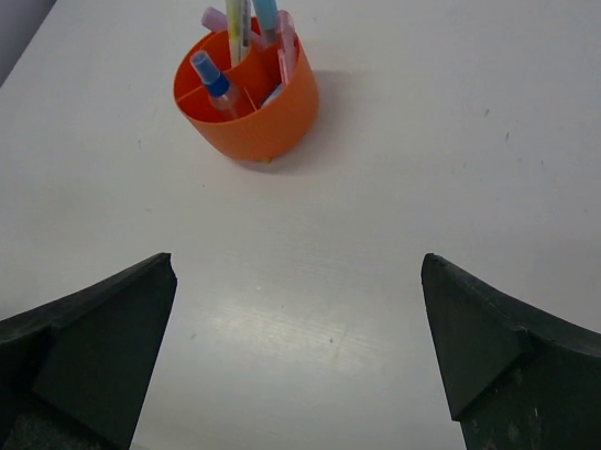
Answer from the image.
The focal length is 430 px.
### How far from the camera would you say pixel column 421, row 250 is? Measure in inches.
roughly 16.0 in

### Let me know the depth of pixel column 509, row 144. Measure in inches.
roughly 16.5 in

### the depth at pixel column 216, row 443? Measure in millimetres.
roughly 398 mm

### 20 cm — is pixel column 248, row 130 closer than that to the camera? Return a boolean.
false

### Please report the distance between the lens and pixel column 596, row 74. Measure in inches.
roughly 16.6 in

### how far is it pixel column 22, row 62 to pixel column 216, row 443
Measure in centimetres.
roughly 74.9 cm

